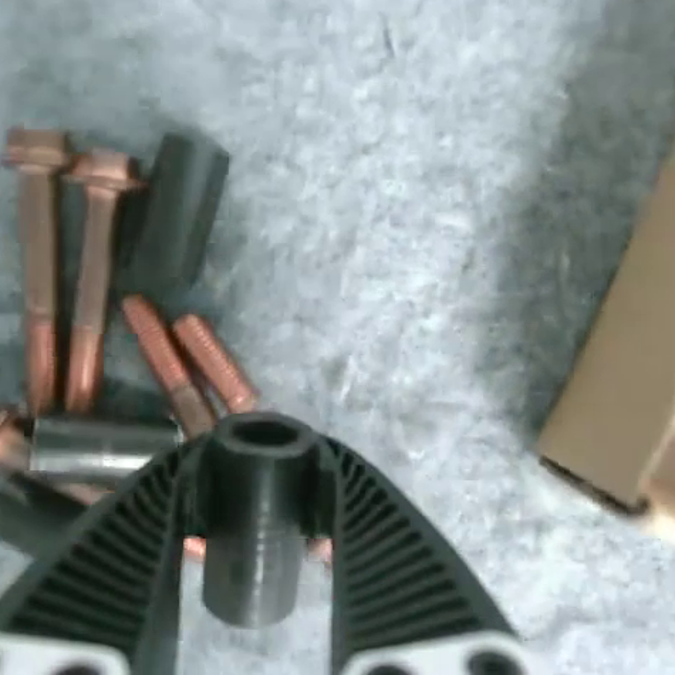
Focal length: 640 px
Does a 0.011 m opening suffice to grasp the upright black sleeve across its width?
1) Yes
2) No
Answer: 2
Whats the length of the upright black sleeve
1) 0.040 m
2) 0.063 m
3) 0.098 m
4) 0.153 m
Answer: 1
